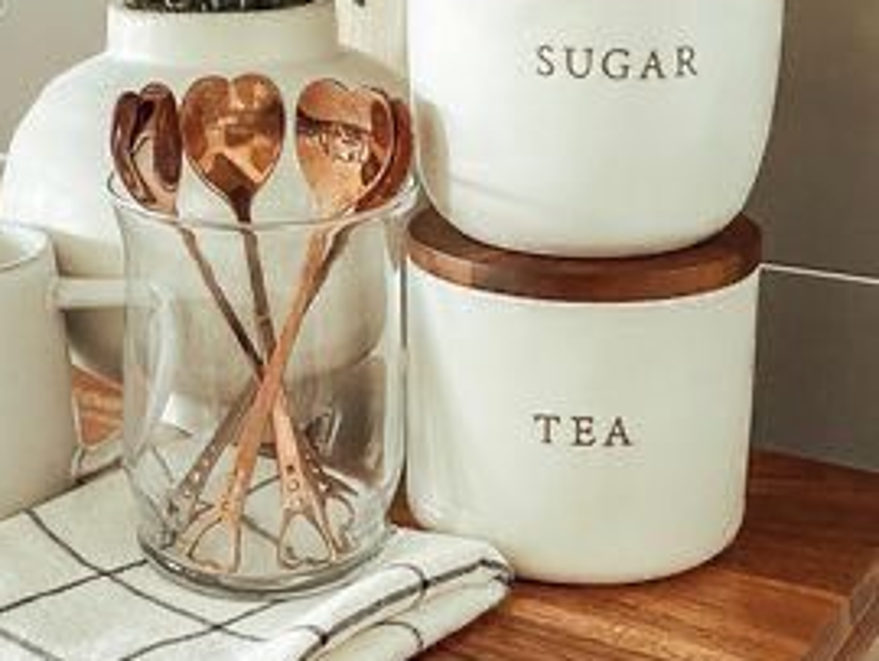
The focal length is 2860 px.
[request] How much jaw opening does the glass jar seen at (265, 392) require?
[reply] About 8.0 centimetres.
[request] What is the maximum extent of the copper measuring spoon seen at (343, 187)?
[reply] About 14.3 centimetres.
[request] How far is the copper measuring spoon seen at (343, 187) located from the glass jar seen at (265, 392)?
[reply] About 6.3 centimetres.
